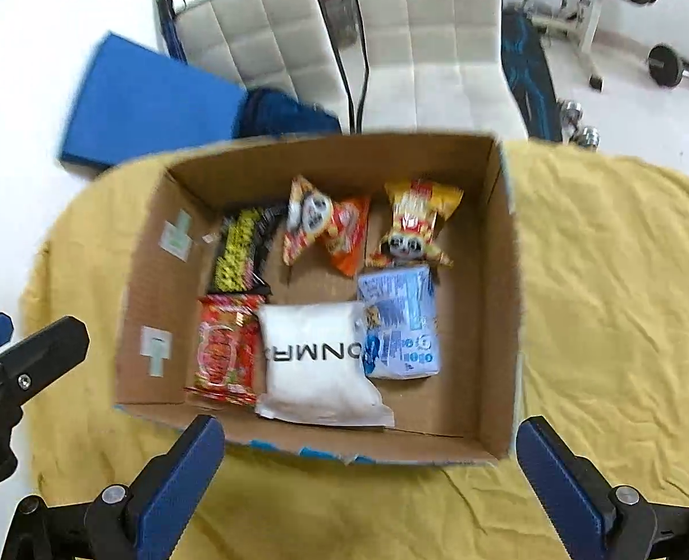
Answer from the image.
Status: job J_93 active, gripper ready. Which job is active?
J_93
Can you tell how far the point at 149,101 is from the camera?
about 22.9 in
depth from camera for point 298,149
about 12.2 in
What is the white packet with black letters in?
the open box
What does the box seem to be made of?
The box seems to be made of brown cardboard.
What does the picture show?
An open box holding several packaged items sits on a yellow cloth, with black and blue gripper parts at the photo's edges.
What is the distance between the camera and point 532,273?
about 12.4 in
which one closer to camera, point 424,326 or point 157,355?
point 424,326
